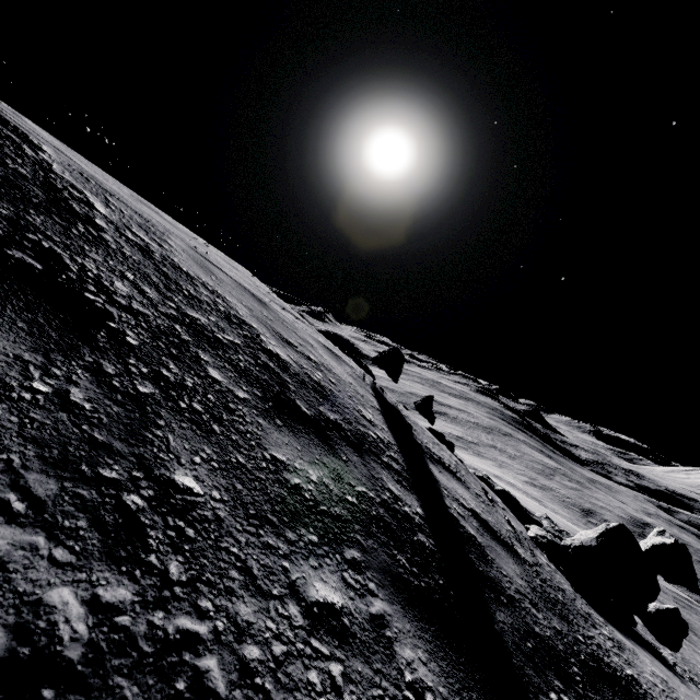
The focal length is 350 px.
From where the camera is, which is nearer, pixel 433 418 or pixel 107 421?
pixel 107 421

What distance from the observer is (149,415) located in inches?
48.5

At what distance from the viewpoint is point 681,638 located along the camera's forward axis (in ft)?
16.7

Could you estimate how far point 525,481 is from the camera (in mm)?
52688

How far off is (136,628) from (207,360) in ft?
4.17

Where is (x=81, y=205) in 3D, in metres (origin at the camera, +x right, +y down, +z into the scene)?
(-1.71, -0.92, 2.22)

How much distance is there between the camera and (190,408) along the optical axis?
4.69 feet

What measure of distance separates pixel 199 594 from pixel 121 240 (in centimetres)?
221

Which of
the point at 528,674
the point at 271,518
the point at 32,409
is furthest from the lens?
the point at 528,674

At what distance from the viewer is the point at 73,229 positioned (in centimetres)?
190

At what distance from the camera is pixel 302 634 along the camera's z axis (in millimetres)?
1000

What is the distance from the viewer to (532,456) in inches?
3078

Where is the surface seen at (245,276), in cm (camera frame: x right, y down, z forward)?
(-235, -166, 789)

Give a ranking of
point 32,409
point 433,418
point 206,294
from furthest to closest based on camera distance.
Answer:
point 433,418 → point 206,294 → point 32,409

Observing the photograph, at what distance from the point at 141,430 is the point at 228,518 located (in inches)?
16.0

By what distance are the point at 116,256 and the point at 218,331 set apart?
2.28ft

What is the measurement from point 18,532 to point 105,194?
3.05m

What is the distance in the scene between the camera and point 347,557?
55.9 inches

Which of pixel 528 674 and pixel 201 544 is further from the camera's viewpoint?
pixel 528 674

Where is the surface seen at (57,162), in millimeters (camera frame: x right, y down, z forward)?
(-2178, -1396, 2605)

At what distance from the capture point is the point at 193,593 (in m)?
0.87

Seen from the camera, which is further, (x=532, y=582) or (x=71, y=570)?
(x=532, y=582)

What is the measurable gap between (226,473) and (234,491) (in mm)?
81
